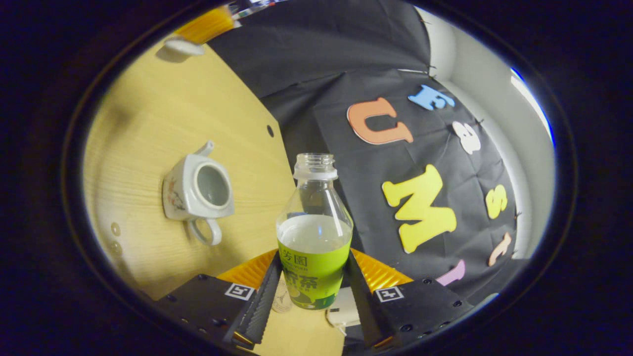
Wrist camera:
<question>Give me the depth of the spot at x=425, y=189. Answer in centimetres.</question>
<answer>58.2 centimetres.</answer>
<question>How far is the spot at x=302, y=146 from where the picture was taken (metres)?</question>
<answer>0.716 metres.</answer>
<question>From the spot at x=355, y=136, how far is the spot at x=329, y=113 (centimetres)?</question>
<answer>21.2 centimetres.</answer>
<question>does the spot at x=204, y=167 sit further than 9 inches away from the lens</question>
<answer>No.</answer>
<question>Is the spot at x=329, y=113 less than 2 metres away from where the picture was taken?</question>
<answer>Yes.</answer>
